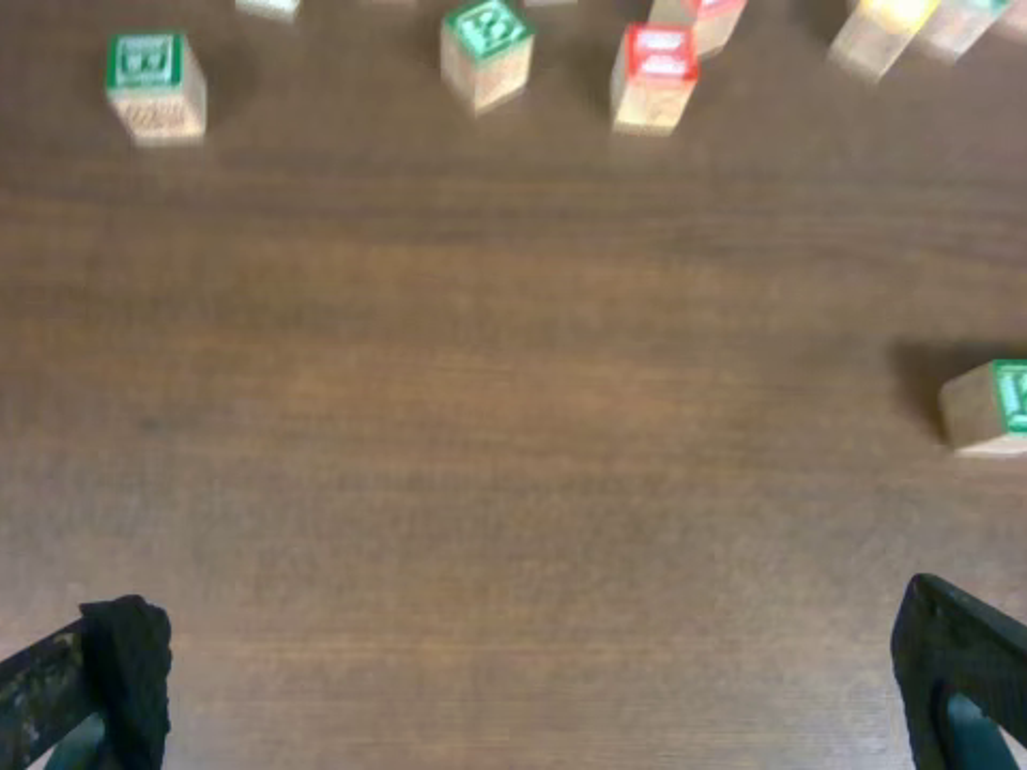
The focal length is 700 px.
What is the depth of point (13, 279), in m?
0.282
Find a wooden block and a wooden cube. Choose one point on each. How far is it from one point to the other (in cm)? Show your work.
Wooden block: pixel (155, 78), depth ≈ 28.1 cm
Wooden cube: pixel (482, 75), depth ≈ 30.4 cm
Gap in the image plane ≈ 13.3 cm
Depth gap = 30.4 - 28.1 = 2.3 cm
Total distance = sqrt(gap in the image plane^2 + depth gap^2) = sqrt(13.3^2 + 2.3^2) = 13.5 cm
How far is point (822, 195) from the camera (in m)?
0.323
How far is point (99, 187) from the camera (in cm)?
29.7
